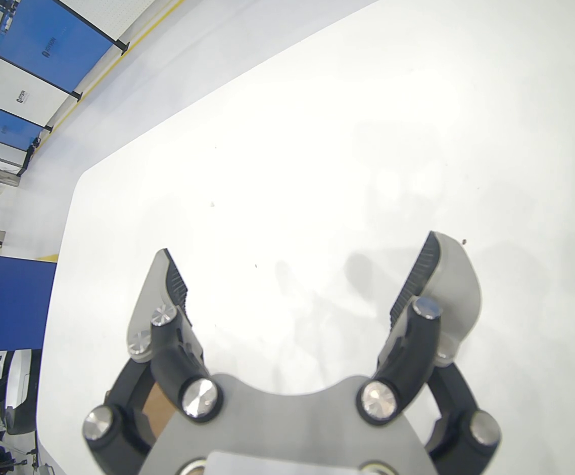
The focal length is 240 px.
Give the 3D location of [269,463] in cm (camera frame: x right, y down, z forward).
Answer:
(-0.3, 4.4, 4.6)

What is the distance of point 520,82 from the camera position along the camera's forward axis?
159mm

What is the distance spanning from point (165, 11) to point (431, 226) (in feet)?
12.163

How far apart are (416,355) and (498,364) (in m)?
0.119

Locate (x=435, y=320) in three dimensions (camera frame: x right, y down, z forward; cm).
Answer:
(4.6, 2.6, 7.4)

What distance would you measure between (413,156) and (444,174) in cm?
2.7

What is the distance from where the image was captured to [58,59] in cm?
301.0

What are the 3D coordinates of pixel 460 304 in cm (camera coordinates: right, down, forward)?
(5.8, 2.2, 8.0)

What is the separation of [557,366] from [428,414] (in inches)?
2.96

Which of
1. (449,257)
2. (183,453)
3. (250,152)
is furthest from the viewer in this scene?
(250,152)

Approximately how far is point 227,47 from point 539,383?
6.942 ft

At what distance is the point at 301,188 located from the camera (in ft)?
0.769

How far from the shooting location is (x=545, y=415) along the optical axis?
0.119m

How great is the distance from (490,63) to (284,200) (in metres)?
0.193

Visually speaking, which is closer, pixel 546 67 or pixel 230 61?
pixel 546 67

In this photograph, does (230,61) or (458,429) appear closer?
(458,429)

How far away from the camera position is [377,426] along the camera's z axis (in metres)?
0.052

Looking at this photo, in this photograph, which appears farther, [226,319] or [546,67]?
[226,319]

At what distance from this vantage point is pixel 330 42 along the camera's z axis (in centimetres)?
25.6

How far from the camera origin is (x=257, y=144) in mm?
279

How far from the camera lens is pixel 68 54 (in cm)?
297.8

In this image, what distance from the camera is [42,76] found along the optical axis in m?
3.180

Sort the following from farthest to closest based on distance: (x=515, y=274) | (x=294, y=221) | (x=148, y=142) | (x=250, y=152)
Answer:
(x=148, y=142) → (x=250, y=152) → (x=294, y=221) → (x=515, y=274)
